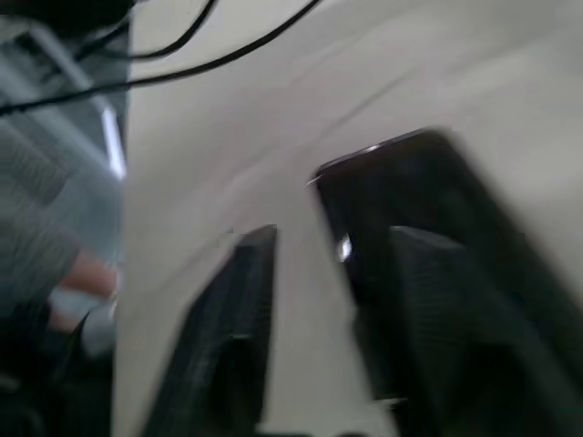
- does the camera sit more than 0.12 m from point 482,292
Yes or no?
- no
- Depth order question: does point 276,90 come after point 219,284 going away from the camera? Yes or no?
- yes
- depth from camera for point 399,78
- 0.245 m
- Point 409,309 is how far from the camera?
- 0.075 m
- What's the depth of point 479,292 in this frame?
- 0.067 m
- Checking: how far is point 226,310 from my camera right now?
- 0.065 m
